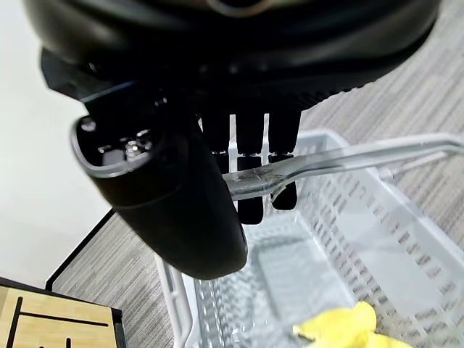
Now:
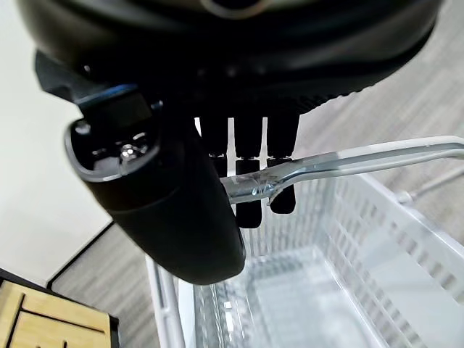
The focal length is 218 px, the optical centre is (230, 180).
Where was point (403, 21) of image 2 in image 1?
on the gripper
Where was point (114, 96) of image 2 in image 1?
on the gripper
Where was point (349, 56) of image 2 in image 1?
on the gripper
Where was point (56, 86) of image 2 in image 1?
on the gripper
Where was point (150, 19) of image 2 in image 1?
on the gripper
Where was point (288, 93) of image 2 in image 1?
on the gripper
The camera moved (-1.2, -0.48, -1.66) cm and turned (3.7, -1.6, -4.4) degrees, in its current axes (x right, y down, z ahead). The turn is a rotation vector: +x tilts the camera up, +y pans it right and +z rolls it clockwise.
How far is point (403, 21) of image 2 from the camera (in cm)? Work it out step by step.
Same point in image 1: it moves with the camera, so can't triangulate
Estimated depth ≈ 5.0 cm
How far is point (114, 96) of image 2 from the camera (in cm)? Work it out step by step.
Same point in image 1: it moves with the camera, so can't triangulate
Estimated depth ≈ 5.1 cm
